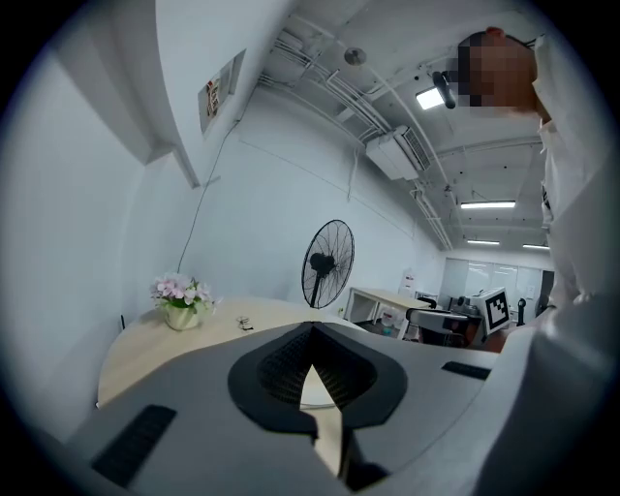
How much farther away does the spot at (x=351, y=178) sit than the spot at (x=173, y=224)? about 130.3 cm
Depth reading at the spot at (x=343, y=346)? about 7.3 cm
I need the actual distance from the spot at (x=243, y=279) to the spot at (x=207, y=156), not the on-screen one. about 122.2 cm
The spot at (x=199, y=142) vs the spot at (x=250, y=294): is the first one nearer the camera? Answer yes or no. yes
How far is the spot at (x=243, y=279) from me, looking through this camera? about 146.1 cm
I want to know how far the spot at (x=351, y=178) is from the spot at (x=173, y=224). about 230.1 cm
